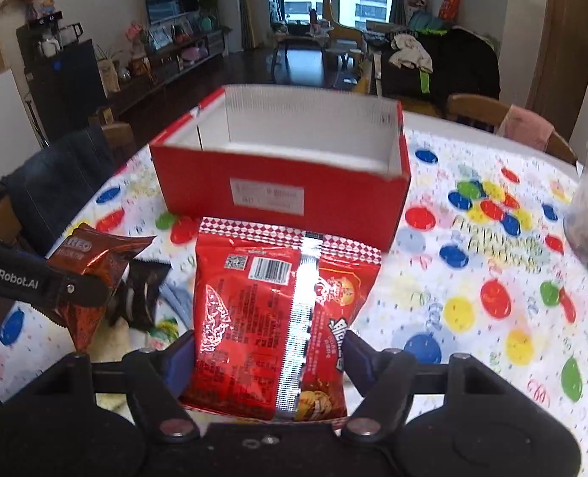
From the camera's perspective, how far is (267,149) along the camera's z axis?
0.519m

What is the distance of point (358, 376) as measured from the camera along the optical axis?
0.360ft

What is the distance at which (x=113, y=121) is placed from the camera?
2031 millimetres

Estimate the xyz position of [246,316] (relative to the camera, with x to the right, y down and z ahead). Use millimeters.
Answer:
(-20, 33, 132)

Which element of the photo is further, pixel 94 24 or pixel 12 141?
pixel 94 24

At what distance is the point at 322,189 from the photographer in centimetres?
30.8

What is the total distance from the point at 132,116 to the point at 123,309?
9.313 feet

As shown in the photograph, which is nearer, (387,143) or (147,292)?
(147,292)

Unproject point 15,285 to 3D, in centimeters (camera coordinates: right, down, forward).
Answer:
(-12.2, 1.8, 9.9)

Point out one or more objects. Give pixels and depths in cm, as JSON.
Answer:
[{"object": "red snack bag", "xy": [282, 312], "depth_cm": 13.3}, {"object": "Oreo bag", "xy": [94, 270], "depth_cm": 18.1}, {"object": "box", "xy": [278, 184], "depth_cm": 31.8}]

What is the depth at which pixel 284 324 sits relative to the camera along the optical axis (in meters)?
0.131

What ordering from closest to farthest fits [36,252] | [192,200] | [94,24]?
[192,200], [36,252], [94,24]

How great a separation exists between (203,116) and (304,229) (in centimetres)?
22.7

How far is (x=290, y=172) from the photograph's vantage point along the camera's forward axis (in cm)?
30.2

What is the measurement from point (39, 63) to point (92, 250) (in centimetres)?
239.0

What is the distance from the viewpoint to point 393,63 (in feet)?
5.478

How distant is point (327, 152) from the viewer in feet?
1.665

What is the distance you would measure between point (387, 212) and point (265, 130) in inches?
11.37
